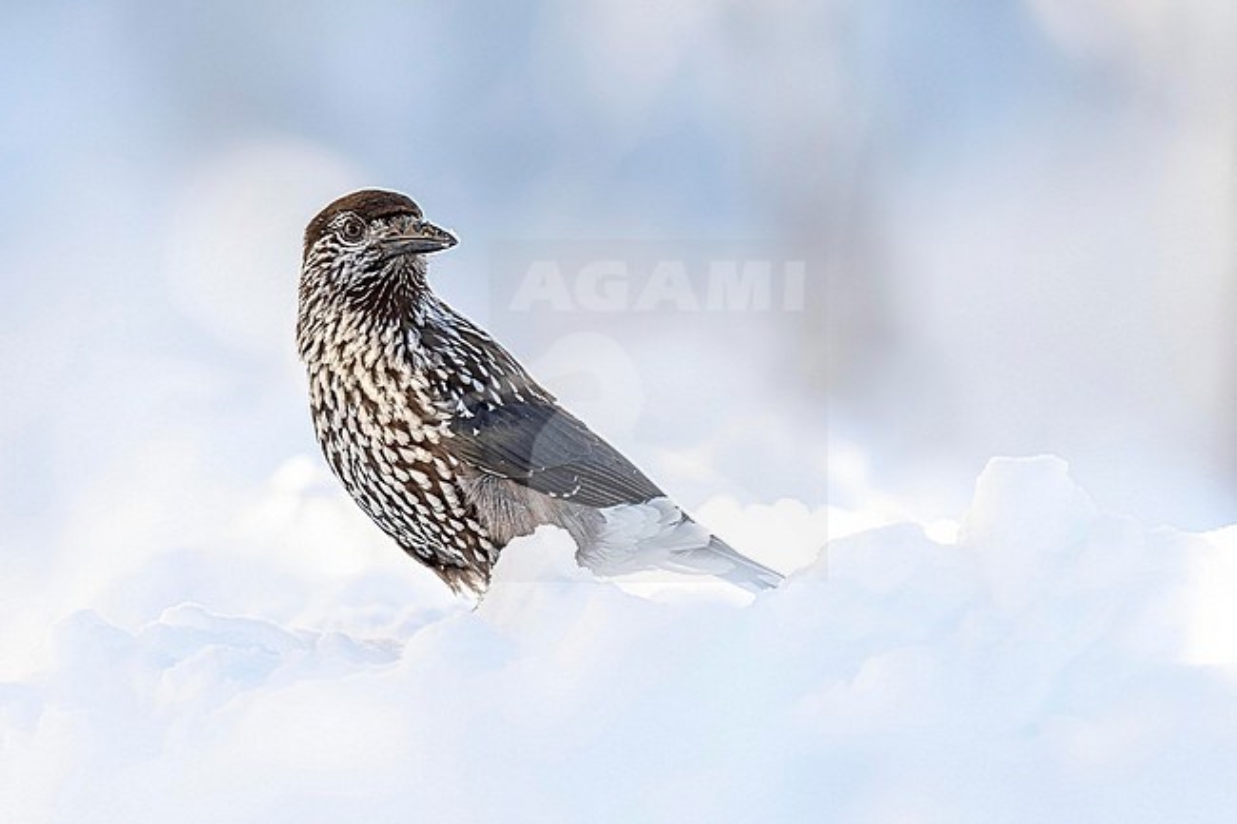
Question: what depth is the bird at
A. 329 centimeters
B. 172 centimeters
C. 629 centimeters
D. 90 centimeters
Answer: D.

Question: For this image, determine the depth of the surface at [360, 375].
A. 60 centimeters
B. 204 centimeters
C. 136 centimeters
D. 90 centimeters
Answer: D.

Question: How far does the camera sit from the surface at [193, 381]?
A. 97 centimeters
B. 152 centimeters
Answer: A.

